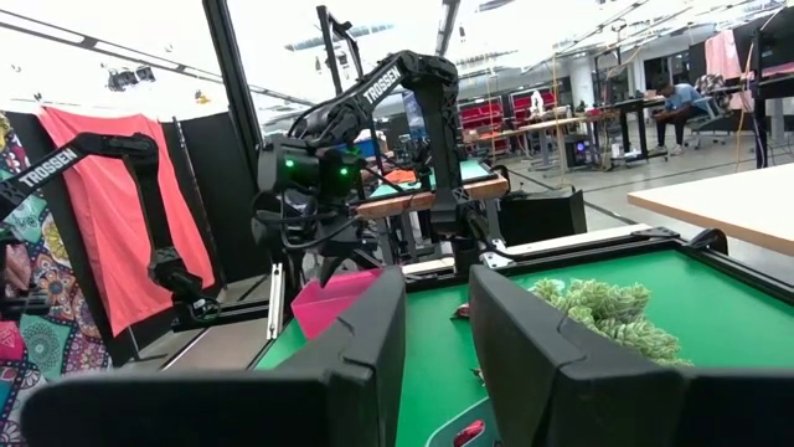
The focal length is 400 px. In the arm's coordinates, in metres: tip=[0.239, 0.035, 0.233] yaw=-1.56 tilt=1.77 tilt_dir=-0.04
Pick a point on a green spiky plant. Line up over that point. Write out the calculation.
Green spiky plant: at (604, 306)
Where the gripper would land: below the picture
Gap right in the picture ≈ 0.132 m
Gap up in the picture ≈ 0.189 m
Picture right, in the arm's axes = (cos(yaw), sin(yaw)) = (cos(-1.56), sin(-1.56)) = (0.011, -1.000)
Picture up, in the arm's axes = (-sin(yaw), cos(yaw)) = (1.000, 0.011)
Move = gap right × picture right + gap up × picture up = 0.132 × (0.011, -1.000) + 0.189 × (1.000, 0.011) = (0.190, -0.130) m
Target = tip + move = (0.239, 0.035) + (0.190, -0.130) = (0.429, -0.095) m
Length of the move = √(0.190² + (-0.130)²) = 0.230 m
Lined up before the move (within 0.02 m)? 0.230 ≥ 0.02, so no
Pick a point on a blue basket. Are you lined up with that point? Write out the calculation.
Blue basket: at (478, 411)
Where the gripper would land: below the picture
Gap right in the picture ≈ 0.023 m
Gap up in the picture ≈ 0.204 m
Picture right, in the arm's axes = (cos(yaw), sin(yaw)) = (cos(-1.56), sin(-1.56)) = (0.011, -1.000)
Picture up, in the arm's axes = (-sin(yaw), cos(yaw)) = (1.000, 0.011)
Move = gap right × picture right + gap up × picture up = 0.023 × (0.011, -1.000) + 0.204 × (1.000, 0.011) = (0.204, -0.021) m
Target = tip + move = (0.239, 0.035) + (0.204, -0.021) = (0.443, 0.014) m
Length of the move = √(0.204² + (-0.021)²) = 0.205 m
Lined up (within 0.02 m)? 0.205 ≥ 0.02, so no
